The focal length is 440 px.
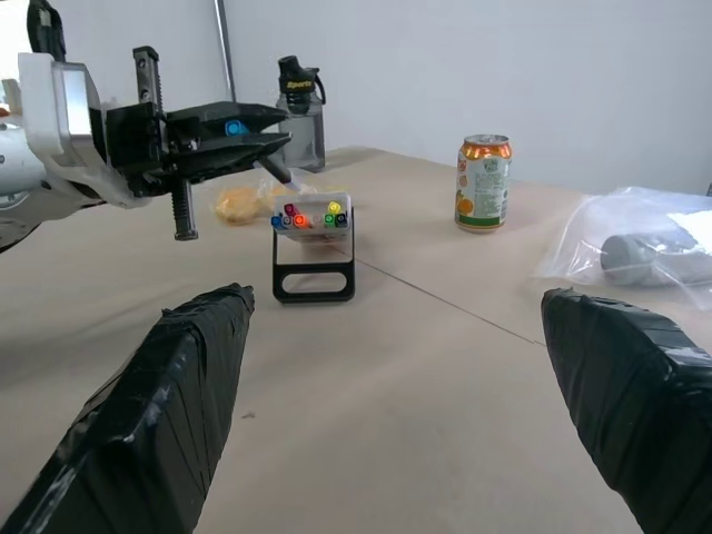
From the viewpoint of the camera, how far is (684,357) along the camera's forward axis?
64 mm

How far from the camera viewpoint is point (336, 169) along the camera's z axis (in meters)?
0.824

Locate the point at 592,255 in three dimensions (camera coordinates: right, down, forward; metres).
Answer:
(0.235, -0.012, 0.426)

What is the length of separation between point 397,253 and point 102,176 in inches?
12.55

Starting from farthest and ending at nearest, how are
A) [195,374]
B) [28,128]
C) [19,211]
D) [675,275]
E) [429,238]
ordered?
[429,238]
[675,275]
[19,211]
[28,128]
[195,374]

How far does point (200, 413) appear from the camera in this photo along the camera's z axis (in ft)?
0.229

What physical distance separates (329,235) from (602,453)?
364 millimetres

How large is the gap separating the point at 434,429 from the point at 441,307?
14.3cm

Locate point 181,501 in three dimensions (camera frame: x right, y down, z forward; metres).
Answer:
(-0.025, 0.034, 0.064)

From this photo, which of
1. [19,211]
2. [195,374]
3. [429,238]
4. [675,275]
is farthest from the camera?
[429,238]

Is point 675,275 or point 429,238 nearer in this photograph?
point 675,275

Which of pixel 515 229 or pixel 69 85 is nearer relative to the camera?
pixel 69 85

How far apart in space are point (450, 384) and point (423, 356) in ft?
0.115

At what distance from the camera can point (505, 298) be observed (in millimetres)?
400

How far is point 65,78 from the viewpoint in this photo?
205 mm

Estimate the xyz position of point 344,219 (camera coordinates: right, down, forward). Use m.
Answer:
(-0.007, -0.044, 0.407)

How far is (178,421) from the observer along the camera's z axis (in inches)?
2.44

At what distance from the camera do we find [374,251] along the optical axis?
50.3 centimetres

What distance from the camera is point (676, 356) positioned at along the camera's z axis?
6.4 centimetres

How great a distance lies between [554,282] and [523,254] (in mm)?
66

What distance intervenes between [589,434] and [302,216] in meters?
0.350

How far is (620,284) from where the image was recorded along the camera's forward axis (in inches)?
15.78

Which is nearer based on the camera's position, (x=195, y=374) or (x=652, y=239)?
(x=195, y=374)
